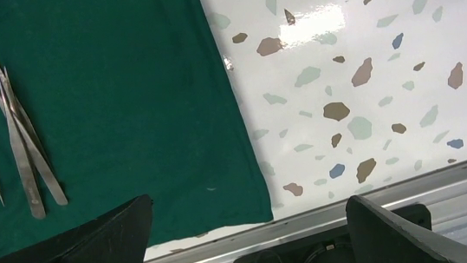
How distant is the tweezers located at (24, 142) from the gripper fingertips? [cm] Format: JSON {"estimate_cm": 20.2}
